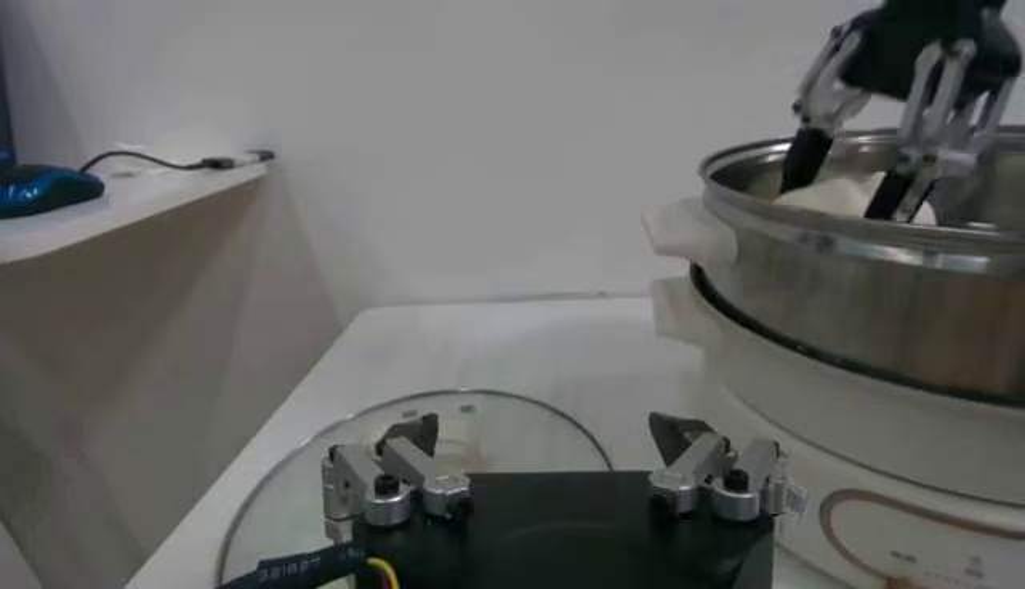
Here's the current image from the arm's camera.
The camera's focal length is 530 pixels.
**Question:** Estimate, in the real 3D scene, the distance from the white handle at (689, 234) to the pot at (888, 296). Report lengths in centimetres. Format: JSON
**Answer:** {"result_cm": 10.5}

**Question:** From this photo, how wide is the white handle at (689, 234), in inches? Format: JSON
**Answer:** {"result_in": 1.6}

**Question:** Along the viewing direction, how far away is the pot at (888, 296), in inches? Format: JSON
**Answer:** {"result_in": 8.8}

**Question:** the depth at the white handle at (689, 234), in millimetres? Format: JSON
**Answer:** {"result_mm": 302}

